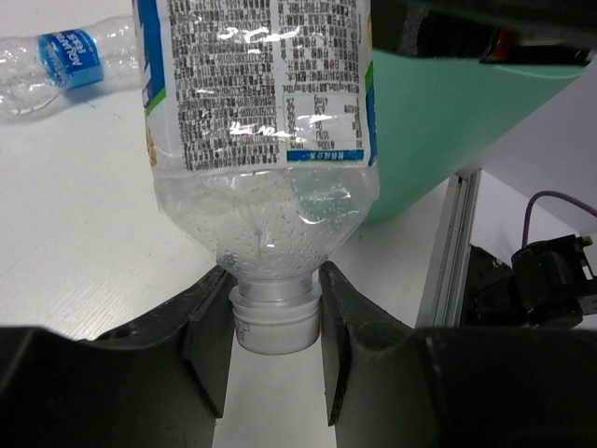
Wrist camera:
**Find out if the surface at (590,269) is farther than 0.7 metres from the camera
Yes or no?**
no

